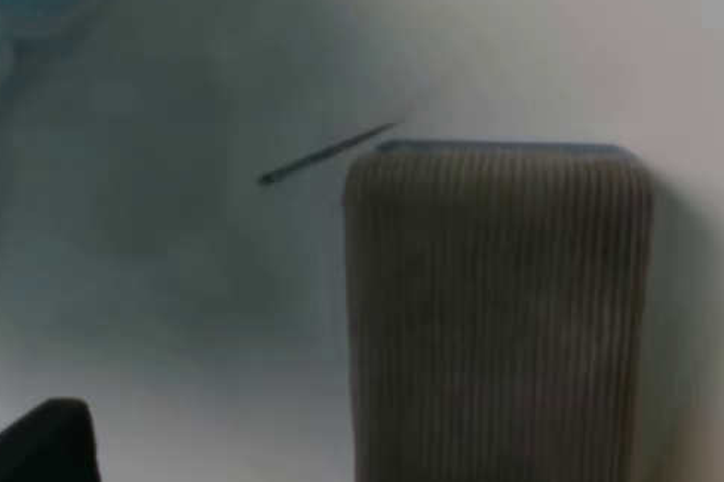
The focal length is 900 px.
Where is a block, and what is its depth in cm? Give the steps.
Location: (499, 344)
Edge pixels: (350, 349), (637, 349)
Span in the image = 637 - 350 = 287 px
Real span ≈ 5.4 cm
Depth = focal length * real span / span in the image = 900 * 5.4 / 287 = 16.9 cm
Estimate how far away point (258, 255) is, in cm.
20.0
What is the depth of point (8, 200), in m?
0.20
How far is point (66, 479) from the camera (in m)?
0.11
